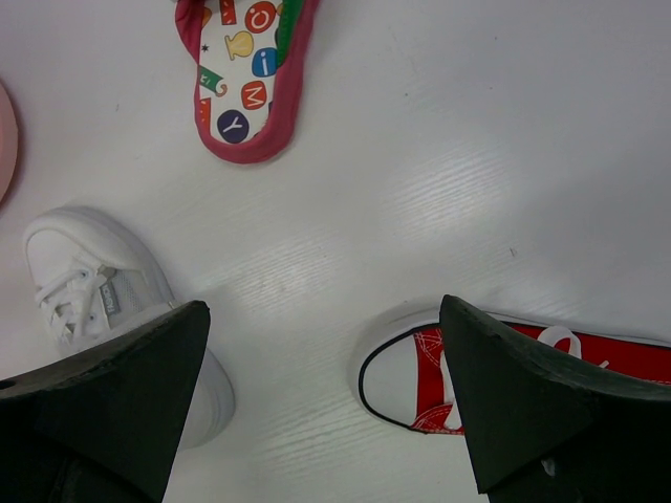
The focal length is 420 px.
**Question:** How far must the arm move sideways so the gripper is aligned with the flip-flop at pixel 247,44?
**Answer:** Probably 6.2cm to the left.

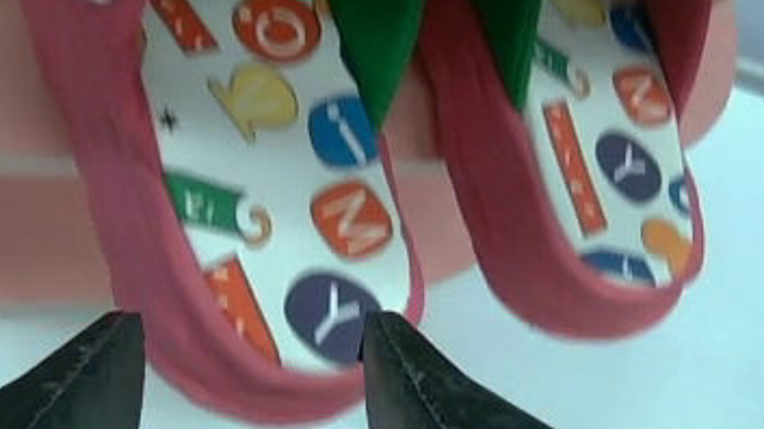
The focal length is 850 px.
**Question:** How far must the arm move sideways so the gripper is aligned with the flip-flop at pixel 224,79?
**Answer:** Probably 1.0cm to the left.

